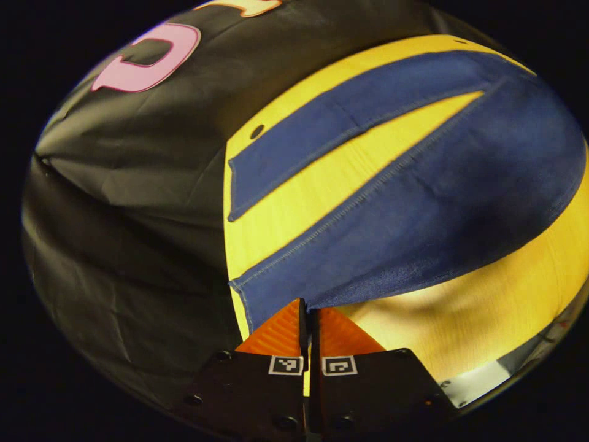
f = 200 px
In this image, the depth of point (275,251) is roughly 24.7 centimetres.
The distance from the camera to point (418,344) comes out to 10.7 centimetres.
The estimated depth of point (399,306) from the camera is 13.3 centimetres.
The straight-line distance between point (464,236) and point (453,272) is 3.4 centimetres.
The estimated depth of point (310,94) from the camera is 34.8 centimetres.
Looking through the camera, point (464,236) is about 11.3 centimetres away.
In this image, the depth of point (272,297) is roughly 22.0 centimetres.
The distance from point (275,251) to point (310,94) is 37.9 centimetres.
